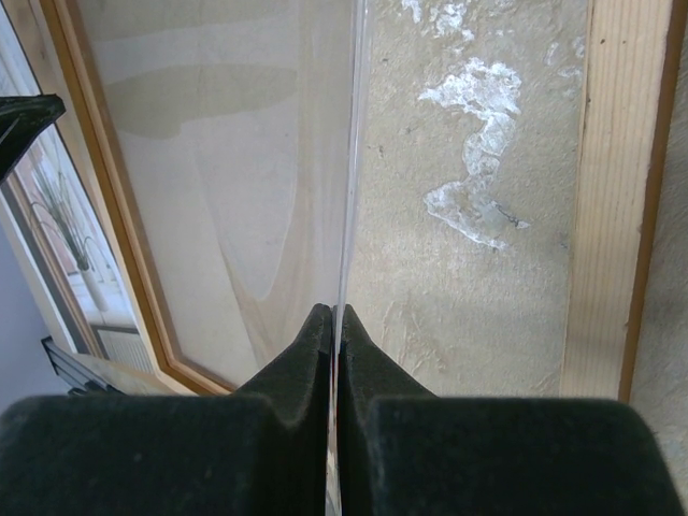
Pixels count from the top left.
Relative to the camera, the surface at column 52, row 349 sits at a depth of 75.6 cm.
The vector from the surface at column 245, row 177 to the surface at column 647, row 71 has a length of 17.8 cm.
Looking through the camera, the surface at column 269, row 424 is about 3.7 cm away.
From where the picture was taken, the surface at column 654, row 39 is about 10.6 cm away.
How much farther the surface at column 245, row 177 is than the surface at column 634, row 243 from the camera: 11.4 cm.
In the real scene, the surface at column 654, row 39 and the surface at column 634, row 243 are separated by 5.0 cm, point to point.
